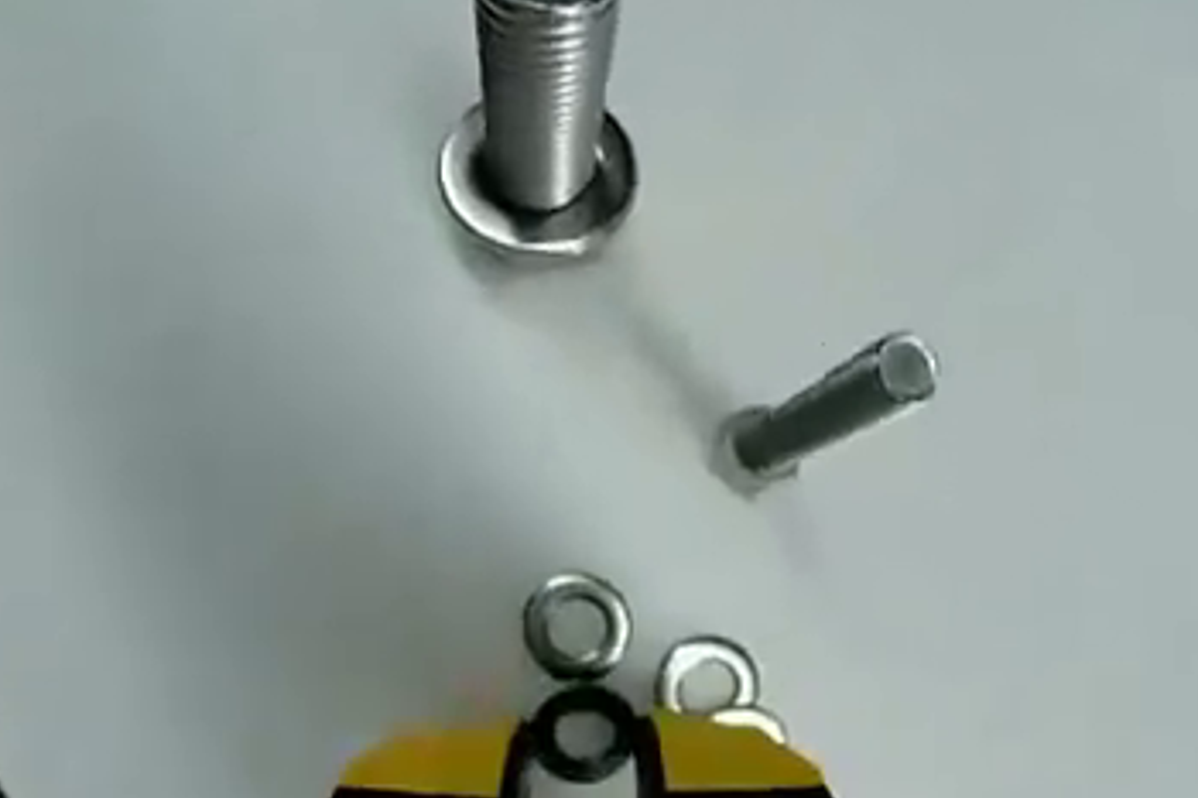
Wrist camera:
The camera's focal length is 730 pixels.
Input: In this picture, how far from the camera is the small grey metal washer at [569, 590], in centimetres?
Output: The z-distance from the camera to the small grey metal washer at [569, 590] is 12.6 cm.
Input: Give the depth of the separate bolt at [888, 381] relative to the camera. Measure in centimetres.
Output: The distance from the camera to the separate bolt at [888, 381] is 7.6 cm.
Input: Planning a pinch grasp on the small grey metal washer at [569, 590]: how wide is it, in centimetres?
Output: Measured across, the small grey metal washer at [569, 590] comes to 1.9 cm.
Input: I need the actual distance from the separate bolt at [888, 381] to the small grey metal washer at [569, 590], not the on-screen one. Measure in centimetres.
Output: Between the separate bolt at [888, 381] and the small grey metal washer at [569, 590], the distance is 7.1 cm.
